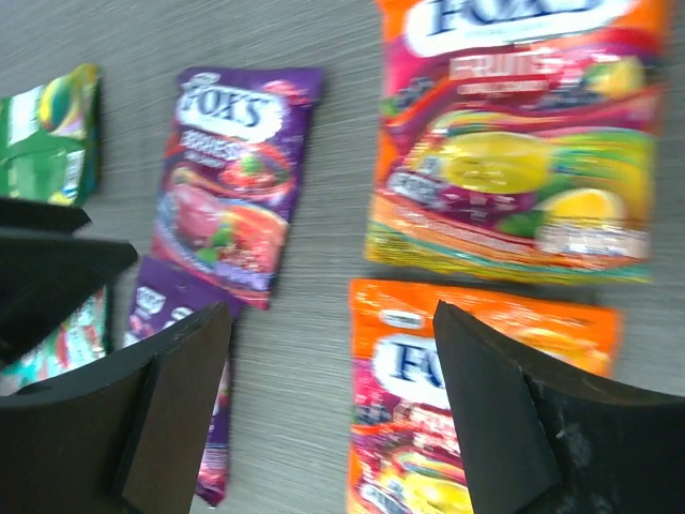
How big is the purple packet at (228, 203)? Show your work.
True size ≈ 15.4 cm
Endpoints: (215, 284), (251, 69)
Size in the image = √((251 - 215)² + (284 - 69)²) = 218 px
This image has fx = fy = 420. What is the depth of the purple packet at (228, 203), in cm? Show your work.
Depth = focal length × true size / size in the image = 420 × 15.4 / 218 = 29.7 cm
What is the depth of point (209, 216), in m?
0.306
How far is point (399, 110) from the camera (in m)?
0.228
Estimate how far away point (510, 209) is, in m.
0.199
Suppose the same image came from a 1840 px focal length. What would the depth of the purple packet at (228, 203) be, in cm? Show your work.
Depth = focal length × true size / size in the image = 1840 × 15.4 / 218 = 130.0 cm
